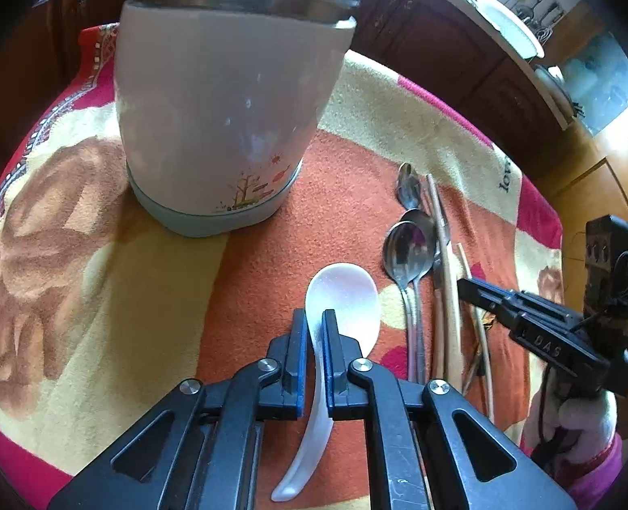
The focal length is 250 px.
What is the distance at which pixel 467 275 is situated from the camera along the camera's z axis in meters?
0.191

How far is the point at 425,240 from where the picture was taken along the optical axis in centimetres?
17.1

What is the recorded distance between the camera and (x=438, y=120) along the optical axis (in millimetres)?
212

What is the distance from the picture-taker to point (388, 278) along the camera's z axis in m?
0.163

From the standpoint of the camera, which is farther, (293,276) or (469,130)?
(469,130)

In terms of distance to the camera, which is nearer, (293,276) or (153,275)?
(153,275)

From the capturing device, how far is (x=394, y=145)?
0.207 meters

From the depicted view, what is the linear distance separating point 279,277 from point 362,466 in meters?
0.127

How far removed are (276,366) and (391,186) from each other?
173 millimetres

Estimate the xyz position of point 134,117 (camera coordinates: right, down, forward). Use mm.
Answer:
(-64, -50, 62)

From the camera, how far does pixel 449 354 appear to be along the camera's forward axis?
14.6 cm

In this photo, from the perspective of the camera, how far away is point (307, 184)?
166mm

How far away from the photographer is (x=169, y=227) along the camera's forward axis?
116mm

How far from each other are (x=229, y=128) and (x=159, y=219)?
0.072m

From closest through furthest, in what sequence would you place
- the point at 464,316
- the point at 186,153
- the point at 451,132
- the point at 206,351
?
1. the point at 186,153
2. the point at 206,351
3. the point at 464,316
4. the point at 451,132

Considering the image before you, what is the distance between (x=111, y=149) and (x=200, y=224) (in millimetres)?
103

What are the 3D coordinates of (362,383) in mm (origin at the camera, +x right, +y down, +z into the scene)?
(16, 41, 72)

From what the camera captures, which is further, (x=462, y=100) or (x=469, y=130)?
(x=462, y=100)

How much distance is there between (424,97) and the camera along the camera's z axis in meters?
0.203

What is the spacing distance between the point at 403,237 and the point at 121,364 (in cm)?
18.5

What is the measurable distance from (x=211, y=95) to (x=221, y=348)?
4.20 inches

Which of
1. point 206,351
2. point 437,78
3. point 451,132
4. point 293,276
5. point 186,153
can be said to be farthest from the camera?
point 437,78

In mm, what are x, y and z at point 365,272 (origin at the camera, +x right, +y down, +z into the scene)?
(30, 10, 144)
